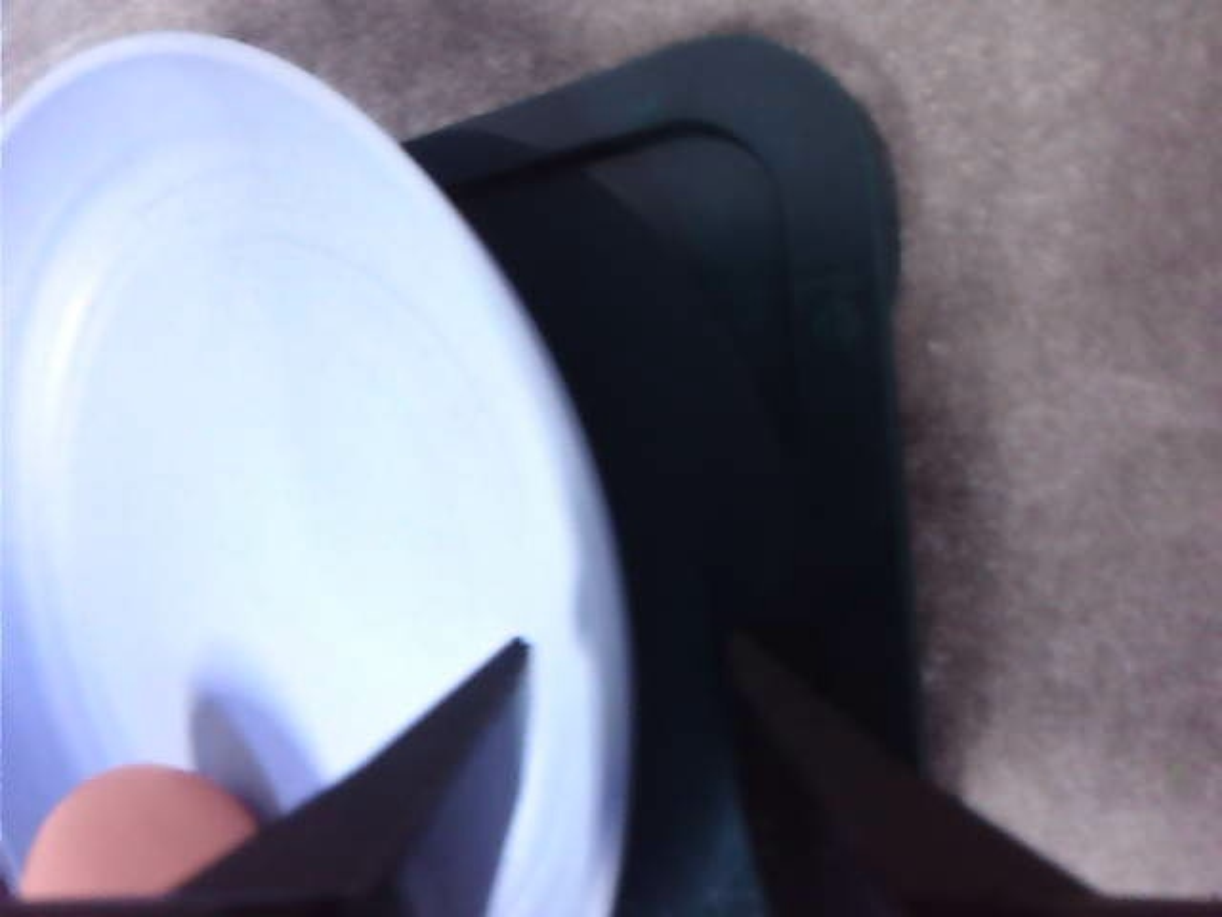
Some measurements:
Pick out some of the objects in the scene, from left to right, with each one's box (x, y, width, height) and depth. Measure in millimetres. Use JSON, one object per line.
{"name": "white plate", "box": [0, 34, 628, 883], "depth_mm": 156}
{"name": "orange ball", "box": [19, 764, 237, 136], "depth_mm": 163}
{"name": "dark green plastic tray", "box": [407, 38, 513, 877], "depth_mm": 119}

